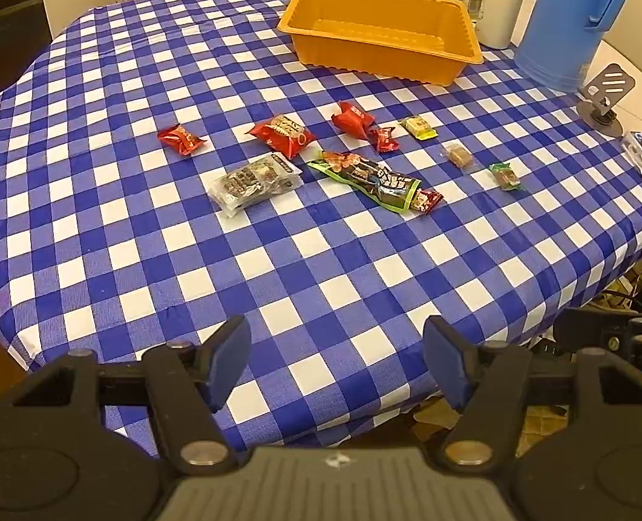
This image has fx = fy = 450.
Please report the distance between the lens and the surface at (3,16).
About 2167 mm.
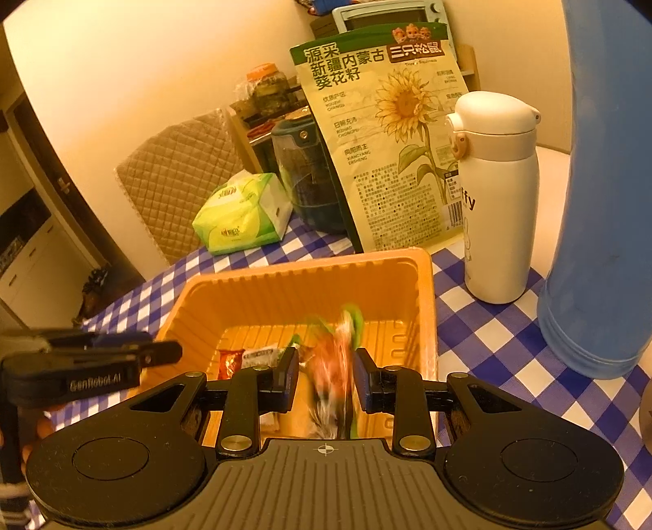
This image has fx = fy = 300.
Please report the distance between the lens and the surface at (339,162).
About 282 mm.
